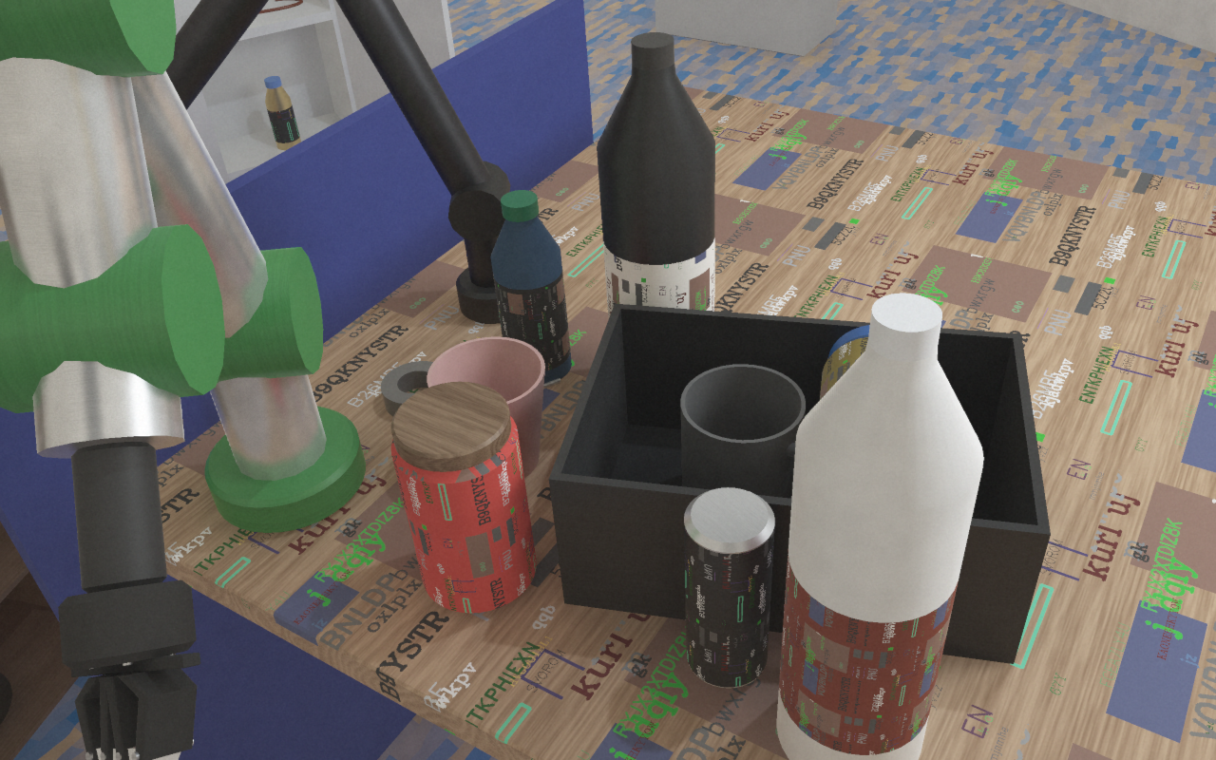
Query: camera distance: the can at (x=728, y=585) less than the mug at (x=741, y=416)? Reply YES or NO.
Result: YES
Query: camera distance: the bottle at (x=657, y=188) less than point (x=780, y=45)? Reply YES or NO.
Result: YES
Query: camera distance: point (x=287, y=456) less than point (x=444, y=286)? Reply YES or NO.
Result: YES
Query: camera distance: point (x=159, y=599) less than point (x=340, y=435)? Reply YES or NO.
Result: YES
Query: camera distance: point (x=313, y=450) less than point (x=63, y=587)? Reply YES or NO.
Result: YES
Query: What is the distance between the bottle at (x=657, y=188) and point (x=287, y=456), measured point to point (cm)?
Result: Approximately 34.3 centimetres.
Query: Let me check the distance from the can at (x=728, y=585) to point (x=444, y=286). Give it in cm.
Result: The distance is about 56.4 centimetres.
Query: Can you measure point (x=313, y=450) to the mug at (x=741, y=416) (cm)?
Result: Roughly 33.2 centimetres.
